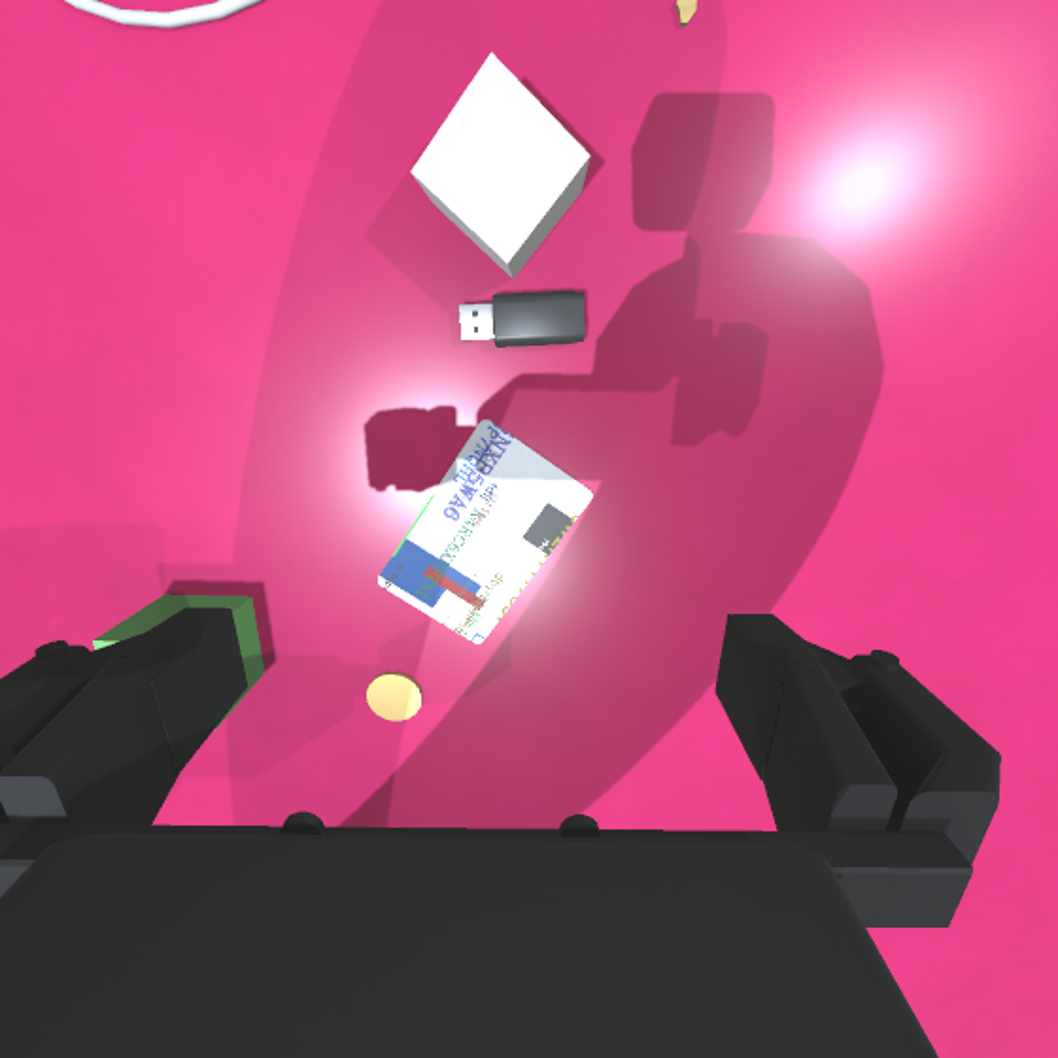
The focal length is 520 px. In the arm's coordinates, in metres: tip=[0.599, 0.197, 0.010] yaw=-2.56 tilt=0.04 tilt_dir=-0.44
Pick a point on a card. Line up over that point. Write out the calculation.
Card: pixel (484, 533)
Where the gripper would land: (507, 518)
Gap right in the picture ≈ -0.010 m
Gap up in the picture ≈ -0.006 m
Picture right, in the arm's axes = (cos(yaw), sin(yaw)) = (cos(-2.56), sin(-2.56)) = (-0.836, -0.549)
Picture up, in the arm's axes = (-sin(yaw), cos(yaw)) = (0.549, -0.836)
Move = gap right · picture right + gap up · picture up = -0.010 · (-0.836, -0.549) + (-0.006) · (0.549, -0.836) = (0.005, 0.011) m
New position = tip + move = (0.599, 0.197) + (0.005, 0.011) = (0.604, 0.208) m
Length of the move = √(0.005² + 0.011²) = 0.012 m
Already lined up (within 0.02 m)? 0.012 < 0.02, so yes
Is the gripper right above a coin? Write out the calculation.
Coin: pixel (393, 696)
Where the gripper would land: (507, 518)
Gap right in the picture ≈ -0.053 m
Gap up in the picture ≈ -0.087 m
Picture right, in the arm's axes = (cos(yaw), sin(yaw)) = (cos(-2.56), sin(-2.56)) = (-0.836, -0.549)
Picture up, in the arm's axes = (-sin(yaw), cos(yaw)) = (0.549, -0.836)
Move = gap right · picture right + gap up · picture up = -0.053 · (-0.836, -0.549) + (-0.087) · (0.549, -0.836) = (-0.003, 0.102) m
New position = tip + move = (0.599, 0.197) + (-0.003, 0.102) = (0.596, 0.299) m
Length of the move = √((-0.003)² + 0.102²) = 0.102 m
Lined up (within 0.02 m)? 0.102 ≥ 0.02, so no
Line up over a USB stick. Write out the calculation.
USB stick: pixel (526, 320)
Where the gripper would land: (507, 518)
Gap right in the picture ≈ 0.007 m
Gap up in the picture ≈ 0.076 m
Picture right, in the arm's axes = (cos(yaw), sin(yaw)) = (cos(-2.56), sin(-2.56)) = (-0.836, -0.549)
Picture up, in the arm's axes = (-sin(yaw), cos(yaw)) = (0.549, -0.836)
Move = gap right · picture right + gap up · picture up = 0.007 · (-0.836, -0.549) + 0.076 · (0.549, -0.836) = (0.036, -0.067) m
New position = tip + move = (0.599, 0.197) + (0.036, -0.067) = (0.635, 0.130) m
Length of the move = √(0.036² + (-0.067)²) = 0.076 m
Already lined up (within 0.02 m)? 0.076 ≥ 0.02, so no
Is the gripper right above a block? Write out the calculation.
Block: pixel (503, 167)
Where the gripper would land: (507, 518)
Gap right in the picture ≈ 0.000 m
Gap up in the picture ≈ 0.113 m
Picture right, in the arm's axes = (cos(yaw), sin(yaw)) = (cos(-2.56), sin(-2.56)) = (-0.836, -0.549)
Picture up, in the arm's axes = (-sin(yaw), cos(yaw)) = (0.549, -0.836)
Move = gap right · picture right + gap up · picture up = 0.000 · (-0.836, -0.549) + 0.113 · (0.549, -0.836) = (0.062, -0.094) m
New position = tip + move = (0.599, 0.197) + (0.062, -0.094) = (0.661, 0.103) m
Length of the move = √(0.062² + (-0.094)²) = 0.113 m
Lined up (within 0.02 m)? 0.113 ≥ 0.02, so no
